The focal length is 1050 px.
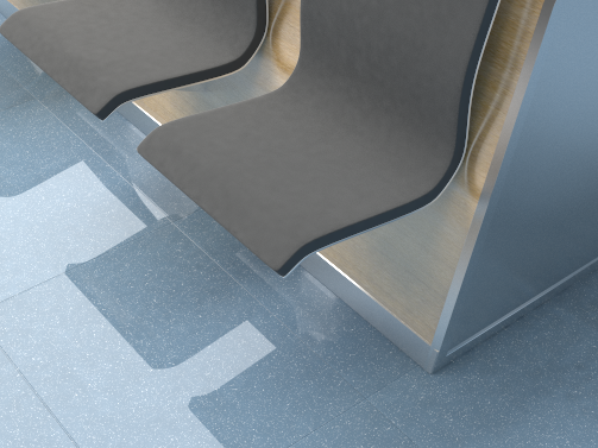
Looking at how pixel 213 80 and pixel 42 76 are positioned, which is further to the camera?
pixel 42 76

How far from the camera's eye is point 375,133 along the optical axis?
6.88ft

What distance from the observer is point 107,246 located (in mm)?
2514

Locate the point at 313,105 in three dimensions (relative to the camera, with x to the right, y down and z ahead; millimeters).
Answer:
(31, -248, 2216)

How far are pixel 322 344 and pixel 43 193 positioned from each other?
899mm

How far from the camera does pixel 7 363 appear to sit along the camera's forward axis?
223 centimetres

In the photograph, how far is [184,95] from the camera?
271 centimetres

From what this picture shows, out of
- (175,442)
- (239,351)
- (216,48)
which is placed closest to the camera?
(175,442)

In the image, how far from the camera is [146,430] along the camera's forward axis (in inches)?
81.1

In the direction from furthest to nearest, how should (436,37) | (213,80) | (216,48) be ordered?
(213,80)
(216,48)
(436,37)

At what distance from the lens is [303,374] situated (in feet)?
7.04

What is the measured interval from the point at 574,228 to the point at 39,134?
58.1 inches

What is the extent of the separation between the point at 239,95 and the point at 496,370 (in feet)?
2.97

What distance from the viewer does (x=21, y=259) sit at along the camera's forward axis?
250cm

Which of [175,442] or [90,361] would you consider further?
[90,361]

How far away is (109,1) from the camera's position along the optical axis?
264cm

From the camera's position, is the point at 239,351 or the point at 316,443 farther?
the point at 239,351

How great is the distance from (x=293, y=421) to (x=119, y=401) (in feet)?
1.16

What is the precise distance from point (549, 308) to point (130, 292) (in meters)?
0.92

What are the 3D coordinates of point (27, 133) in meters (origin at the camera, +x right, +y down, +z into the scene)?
(-0.72, -0.24, 2.91)

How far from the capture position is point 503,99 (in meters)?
1.89

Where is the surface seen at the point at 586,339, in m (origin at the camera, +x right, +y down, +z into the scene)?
(0.60, 0.24, 2.16)

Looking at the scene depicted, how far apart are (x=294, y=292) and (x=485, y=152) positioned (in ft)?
1.99
